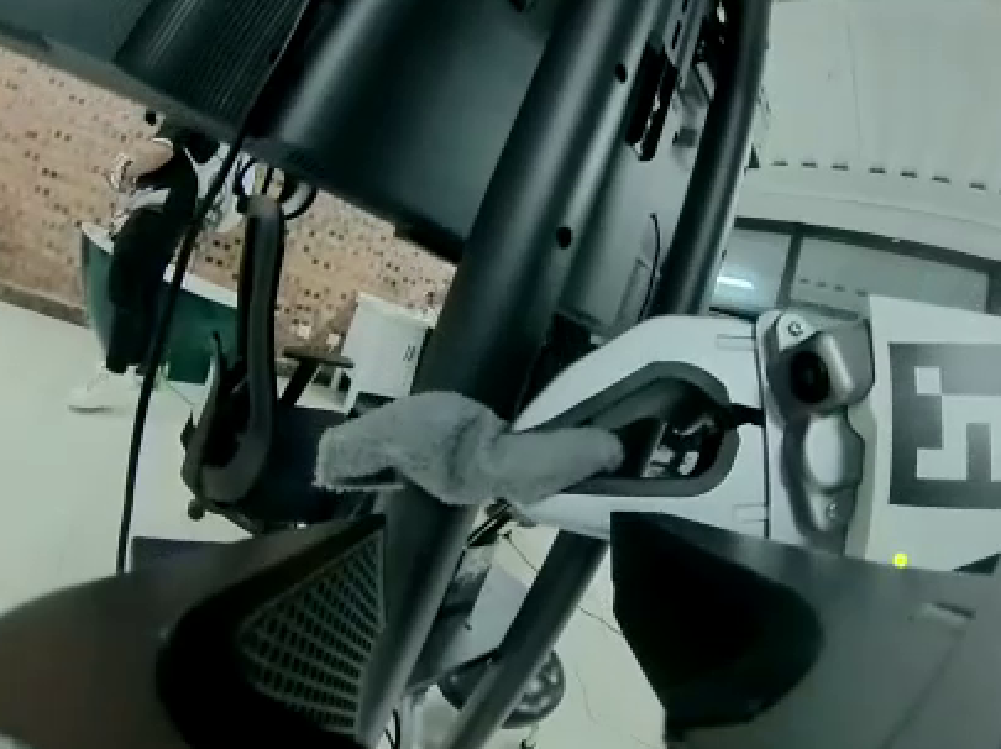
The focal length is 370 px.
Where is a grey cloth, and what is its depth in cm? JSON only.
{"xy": [443, 446], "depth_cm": 12.6}
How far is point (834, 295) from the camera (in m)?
2.417
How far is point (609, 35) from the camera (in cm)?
15.0
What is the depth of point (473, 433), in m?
0.129
